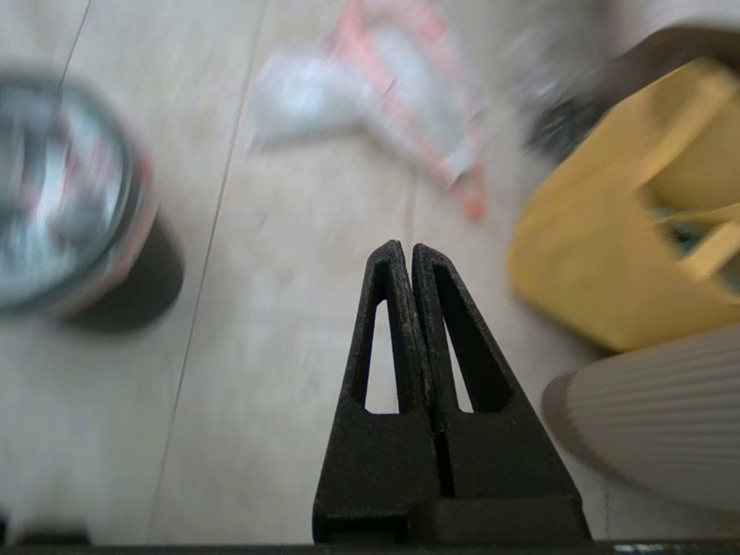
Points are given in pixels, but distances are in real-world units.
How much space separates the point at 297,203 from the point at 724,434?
603mm

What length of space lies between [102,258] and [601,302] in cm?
55.7

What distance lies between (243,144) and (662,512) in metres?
0.81

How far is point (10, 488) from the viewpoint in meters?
0.63

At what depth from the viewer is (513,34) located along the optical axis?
96.0 centimetres

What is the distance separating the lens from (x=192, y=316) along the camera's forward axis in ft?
2.37

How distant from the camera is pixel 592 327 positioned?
0.63 m

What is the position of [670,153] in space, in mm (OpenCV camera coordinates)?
(309, -128, 507)

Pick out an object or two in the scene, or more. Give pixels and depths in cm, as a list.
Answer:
- bin (138, 284): 58.9 cm

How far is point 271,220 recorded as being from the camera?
77.0 centimetres

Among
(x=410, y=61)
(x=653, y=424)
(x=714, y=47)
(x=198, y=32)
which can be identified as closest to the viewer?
(x=653, y=424)

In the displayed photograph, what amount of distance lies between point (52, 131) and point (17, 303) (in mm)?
197

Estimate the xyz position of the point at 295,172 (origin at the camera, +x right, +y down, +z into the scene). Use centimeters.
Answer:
(-11.9, -16.8, 79.3)

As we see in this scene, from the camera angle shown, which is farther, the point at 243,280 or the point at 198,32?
the point at 198,32

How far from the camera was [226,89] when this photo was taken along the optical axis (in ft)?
2.81

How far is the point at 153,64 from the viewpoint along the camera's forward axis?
2.891ft

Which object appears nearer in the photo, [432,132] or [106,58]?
[432,132]

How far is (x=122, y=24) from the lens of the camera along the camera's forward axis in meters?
0.91
